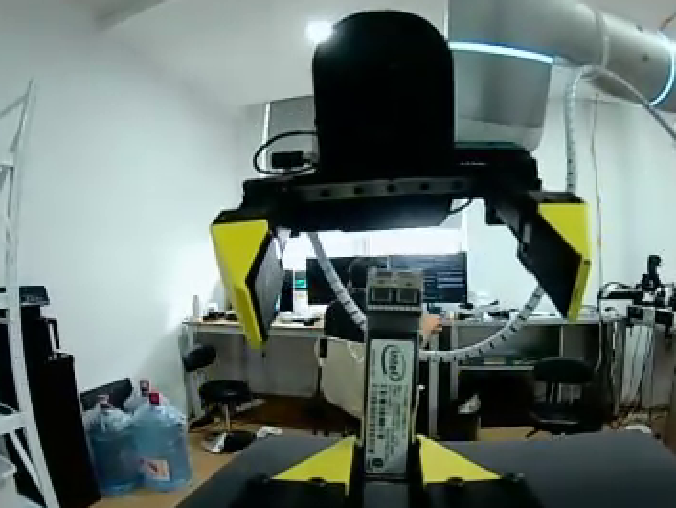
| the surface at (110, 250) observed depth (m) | 2.128 |
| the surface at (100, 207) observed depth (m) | 2.055 |
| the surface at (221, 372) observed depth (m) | 3.113 |
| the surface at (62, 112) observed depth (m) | 1.727 |
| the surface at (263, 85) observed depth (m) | 3.011 |
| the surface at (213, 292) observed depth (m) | 3.118 |
